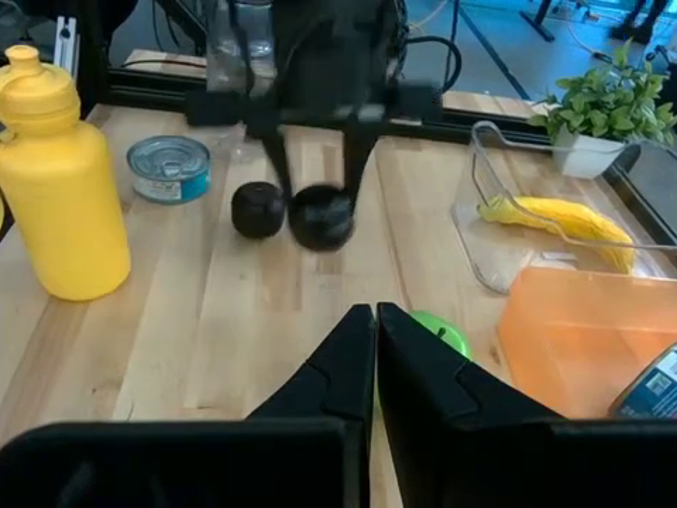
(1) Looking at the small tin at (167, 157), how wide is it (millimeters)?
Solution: 77 mm.
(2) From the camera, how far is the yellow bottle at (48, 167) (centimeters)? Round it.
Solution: 29 cm.
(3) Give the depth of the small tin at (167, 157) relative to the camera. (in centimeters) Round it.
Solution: 49 cm.
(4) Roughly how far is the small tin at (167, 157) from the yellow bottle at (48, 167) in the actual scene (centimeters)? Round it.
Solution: 20 cm.
